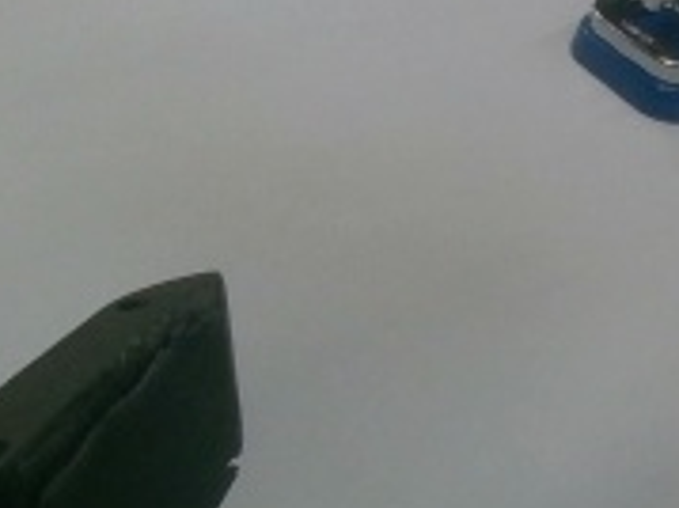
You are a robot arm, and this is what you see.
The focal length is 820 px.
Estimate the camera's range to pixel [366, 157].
22.9cm
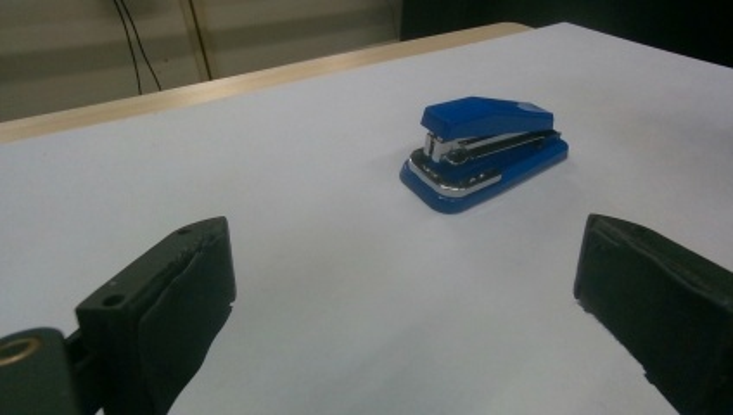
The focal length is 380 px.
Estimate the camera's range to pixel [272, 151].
29.3cm
